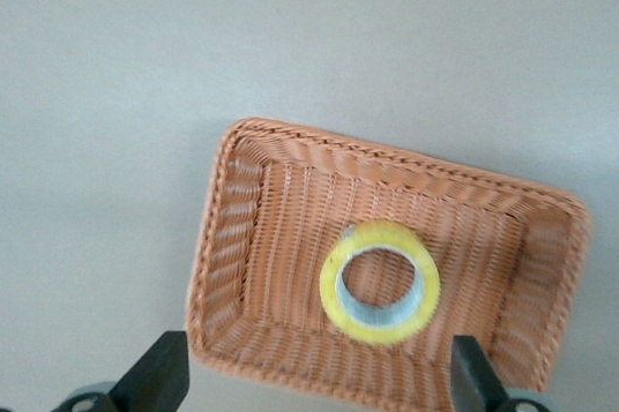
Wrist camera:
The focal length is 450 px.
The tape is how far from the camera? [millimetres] 471 millimeters.
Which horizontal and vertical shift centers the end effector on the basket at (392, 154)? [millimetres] 48 millimeters to the right; 74 millimeters up.
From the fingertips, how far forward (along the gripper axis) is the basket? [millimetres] 241 millimeters.
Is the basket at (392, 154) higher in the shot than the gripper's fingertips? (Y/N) Y.
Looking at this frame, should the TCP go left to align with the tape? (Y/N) N.
